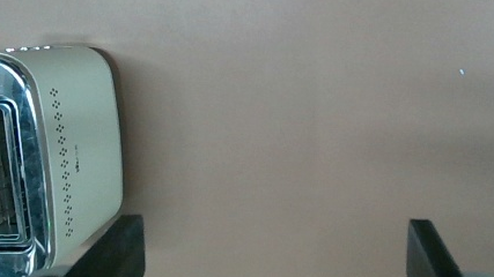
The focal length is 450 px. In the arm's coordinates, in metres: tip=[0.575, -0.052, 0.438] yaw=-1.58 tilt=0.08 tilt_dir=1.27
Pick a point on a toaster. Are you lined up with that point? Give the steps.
Toaster: at (31, 110)
Where the gripper would land: (322, 98)
Error right in the picture ~ -0.285 m
Error up in the picture ~ 0.011 m (measured in the arm's xy plane; from this camera angle, the point appears below the landing spot)
Picture right, in the arm's axes = (cos(yaw), sin(yaw)) = (cos(-1.58), sin(-1.58)) = (-0.009, -1.000)
Picture up, in the arm's axes = (-sin(yaw), cos(yaw)) = (1.000, -0.009)
Move = error right * picture right + error up * picture up = -0.285 * (-0.009, -1.000) + 0.011 * (1.000, -0.009) = (0.014, 0.285) m
New position = tip + move = (0.575, -0.052) + (0.014, 0.285) = (0.589, 0.233) m
Distance to move = sqrt(0.014**2 + 0.285**2) = 0.285 m
Lined up (within 0.02 m)? 0.285 >= 0.02, so no
